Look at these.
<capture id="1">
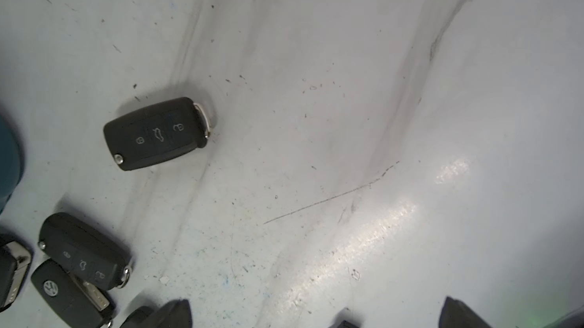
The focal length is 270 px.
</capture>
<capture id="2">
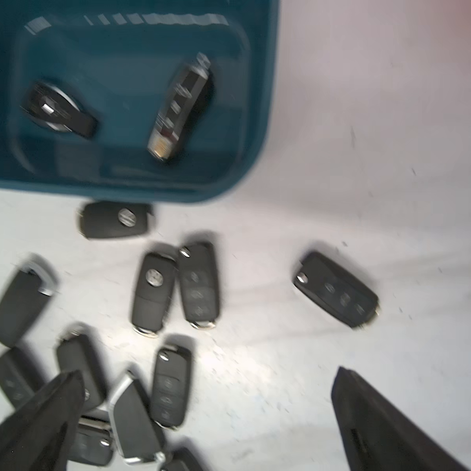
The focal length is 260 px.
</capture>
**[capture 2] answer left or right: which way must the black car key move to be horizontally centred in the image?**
left

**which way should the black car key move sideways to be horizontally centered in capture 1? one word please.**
right

